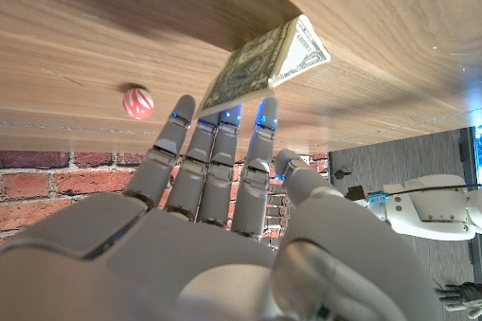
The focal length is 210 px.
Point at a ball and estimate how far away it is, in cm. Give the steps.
Location: (136, 97)
Edge pixels: (123, 103), (152, 103)
Apparent size = 152 - 123 = 29 px
Physical size: about 3.1 cm
Depth = focal length * physical size / apparent size = 210 * 3.1 / 29 = 22.4 cm
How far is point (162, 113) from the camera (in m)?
0.333
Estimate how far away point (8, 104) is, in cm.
26.8
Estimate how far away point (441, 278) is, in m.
1.606
